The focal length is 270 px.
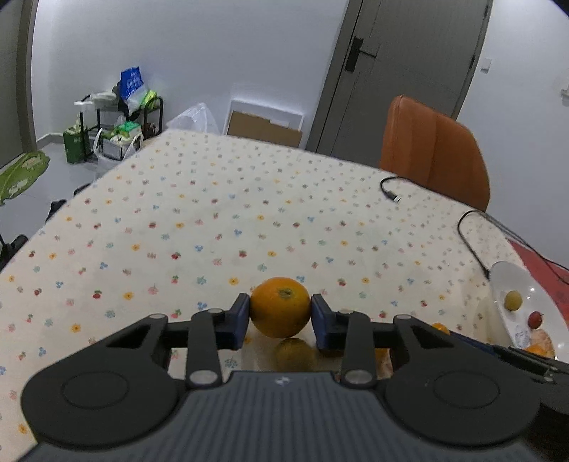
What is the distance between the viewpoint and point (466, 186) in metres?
0.627

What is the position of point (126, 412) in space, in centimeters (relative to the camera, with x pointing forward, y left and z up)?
(4.1, 3.4, -3.8)

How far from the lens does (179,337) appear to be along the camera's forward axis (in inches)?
3.56

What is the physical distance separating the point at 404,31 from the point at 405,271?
5.277ft

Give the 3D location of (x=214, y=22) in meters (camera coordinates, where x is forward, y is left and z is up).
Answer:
(1.149, 0.399, 1.282)

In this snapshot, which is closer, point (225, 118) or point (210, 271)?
point (210, 271)

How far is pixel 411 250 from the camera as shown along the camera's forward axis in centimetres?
29.0

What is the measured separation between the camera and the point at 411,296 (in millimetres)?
231

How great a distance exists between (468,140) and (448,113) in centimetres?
106.6

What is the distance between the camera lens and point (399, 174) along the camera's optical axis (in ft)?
1.626

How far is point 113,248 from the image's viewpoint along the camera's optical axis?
0.193 metres

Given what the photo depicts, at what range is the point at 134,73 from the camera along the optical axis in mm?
1257

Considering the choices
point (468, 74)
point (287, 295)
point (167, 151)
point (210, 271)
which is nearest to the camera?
point (287, 295)

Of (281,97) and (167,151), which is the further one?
(281,97)

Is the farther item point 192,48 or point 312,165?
point 192,48

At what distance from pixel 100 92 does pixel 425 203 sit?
2.135 m

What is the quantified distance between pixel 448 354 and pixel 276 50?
1.648m

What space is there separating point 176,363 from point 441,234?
369 millimetres

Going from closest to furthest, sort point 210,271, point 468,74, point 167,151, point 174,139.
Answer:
point 210,271, point 167,151, point 174,139, point 468,74

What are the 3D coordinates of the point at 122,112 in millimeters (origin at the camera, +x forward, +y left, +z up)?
(1423, 1090, 853)

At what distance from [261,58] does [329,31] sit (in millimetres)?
438

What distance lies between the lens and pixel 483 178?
1.992ft

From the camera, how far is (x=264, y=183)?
0.328 metres
